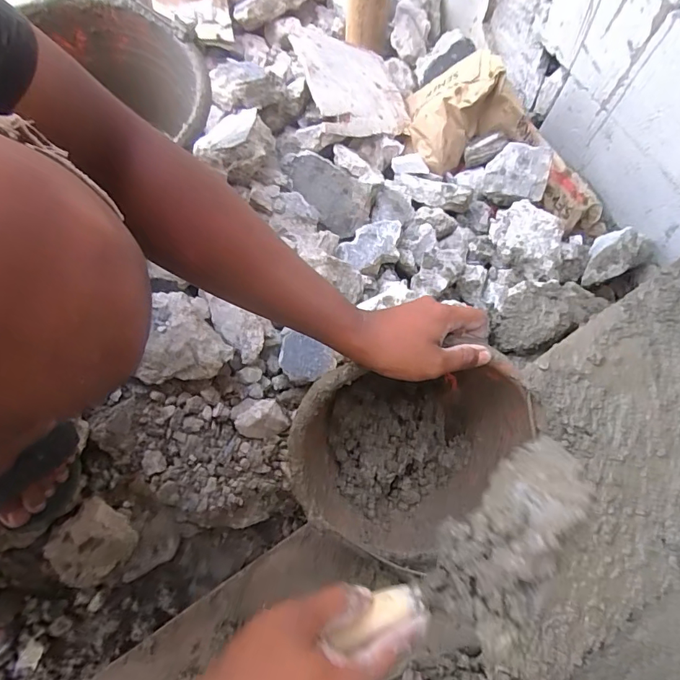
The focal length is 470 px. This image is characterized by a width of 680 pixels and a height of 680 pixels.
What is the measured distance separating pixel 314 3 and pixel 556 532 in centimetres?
131.3

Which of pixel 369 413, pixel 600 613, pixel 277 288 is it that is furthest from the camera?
pixel 600 613

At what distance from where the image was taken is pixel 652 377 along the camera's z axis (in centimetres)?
68.4

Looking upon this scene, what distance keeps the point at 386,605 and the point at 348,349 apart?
0.194 metres

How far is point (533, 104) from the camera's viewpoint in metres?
1.098

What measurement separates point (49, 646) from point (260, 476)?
1.142ft

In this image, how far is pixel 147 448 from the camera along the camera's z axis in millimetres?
573

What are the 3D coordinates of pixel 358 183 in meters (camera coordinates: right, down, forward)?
(0.032, -0.264, 0.793)

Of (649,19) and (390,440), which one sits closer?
(390,440)

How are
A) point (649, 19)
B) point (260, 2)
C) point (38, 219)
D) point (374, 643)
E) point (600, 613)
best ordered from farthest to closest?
point (260, 2) → point (649, 19) → point (600, 613) → point (374, 643) → point (38, 219)

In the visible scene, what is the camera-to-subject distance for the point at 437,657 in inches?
22.73

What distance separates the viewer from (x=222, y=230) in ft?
1.150

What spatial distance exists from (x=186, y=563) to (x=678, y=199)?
1084mm

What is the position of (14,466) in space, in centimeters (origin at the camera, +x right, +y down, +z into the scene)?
(-33.5, 13.0, 48.3)

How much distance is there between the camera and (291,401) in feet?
2.059

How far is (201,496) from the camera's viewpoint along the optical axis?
566 millimetres

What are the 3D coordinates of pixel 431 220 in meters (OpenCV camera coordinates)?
(0.158, -0.207, 0.809)

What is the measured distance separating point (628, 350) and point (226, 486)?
60.9 centimetres

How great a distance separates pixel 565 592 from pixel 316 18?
4.347 ft

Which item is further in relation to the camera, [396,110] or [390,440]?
[396,110]

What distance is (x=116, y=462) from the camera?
563mm

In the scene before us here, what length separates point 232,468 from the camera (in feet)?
1.889

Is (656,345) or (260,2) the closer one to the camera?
(656,345)
